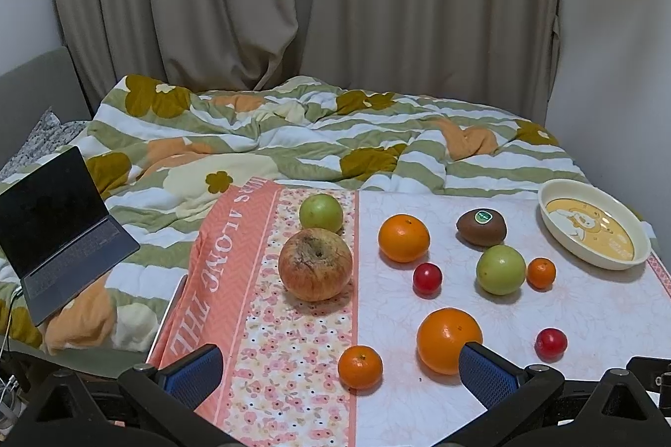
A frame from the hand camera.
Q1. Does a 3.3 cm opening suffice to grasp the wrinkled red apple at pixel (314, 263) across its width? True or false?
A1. False

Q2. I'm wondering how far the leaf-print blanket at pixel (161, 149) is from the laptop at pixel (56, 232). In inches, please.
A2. 14.6 in

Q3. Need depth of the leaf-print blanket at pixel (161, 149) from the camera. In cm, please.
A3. 90.7 cm

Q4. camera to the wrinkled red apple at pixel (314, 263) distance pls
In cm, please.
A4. 33.3 cm

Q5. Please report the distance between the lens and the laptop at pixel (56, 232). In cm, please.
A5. 69.1 cm

